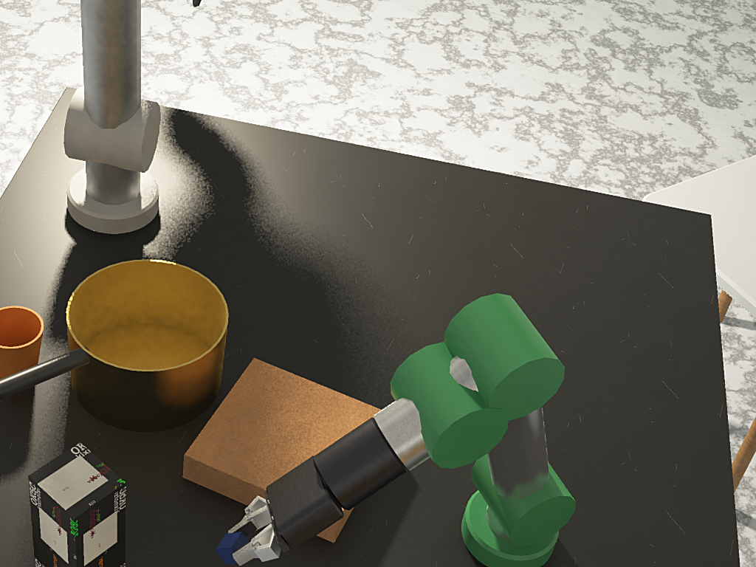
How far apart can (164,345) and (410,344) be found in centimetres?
34.0

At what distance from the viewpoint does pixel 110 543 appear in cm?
135.1

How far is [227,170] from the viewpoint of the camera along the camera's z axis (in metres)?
2.014

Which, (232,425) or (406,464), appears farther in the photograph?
(232,425)

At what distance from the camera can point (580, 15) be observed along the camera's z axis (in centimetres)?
374.5

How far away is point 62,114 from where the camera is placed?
2063mm

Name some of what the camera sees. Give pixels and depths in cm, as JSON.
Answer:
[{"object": "cup", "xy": [18, 334], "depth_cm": 165.0}, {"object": "pot", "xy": [140, 335], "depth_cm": 172.2}]

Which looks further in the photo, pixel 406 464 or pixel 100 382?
pixel 100 382

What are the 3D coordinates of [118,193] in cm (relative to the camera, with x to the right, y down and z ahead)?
(-37.6, -13.0, 185.1)

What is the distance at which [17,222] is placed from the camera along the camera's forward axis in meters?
1.859

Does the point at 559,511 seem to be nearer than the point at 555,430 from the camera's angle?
Yes

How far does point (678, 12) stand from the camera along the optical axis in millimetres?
3839

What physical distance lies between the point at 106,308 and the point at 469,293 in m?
0.529

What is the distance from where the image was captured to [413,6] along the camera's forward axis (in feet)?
11.979

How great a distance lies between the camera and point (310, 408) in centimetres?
161.4

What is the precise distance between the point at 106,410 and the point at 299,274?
391 mm

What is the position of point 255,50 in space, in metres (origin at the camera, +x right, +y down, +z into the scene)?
(-0.324, -0.615, 3.372)

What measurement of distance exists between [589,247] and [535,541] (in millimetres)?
629
